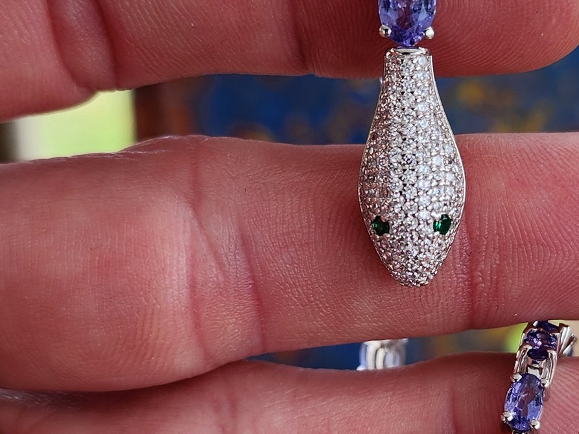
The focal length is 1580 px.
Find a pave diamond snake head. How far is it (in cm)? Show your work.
Position in the image: (411, 173)
Opposite edges: (407, 50), (415, 285)
Size in the image = √((415 − 407)² + (285 − 50)²) = 235 px
Physical size ≈ 1.8 cm
Depth = focal length × physical size ÷ size in the image = 1580 × 1.8 ÷ 235 = 12.1 cm
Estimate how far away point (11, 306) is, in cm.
12.8
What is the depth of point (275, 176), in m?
0.125
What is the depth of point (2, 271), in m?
0.127
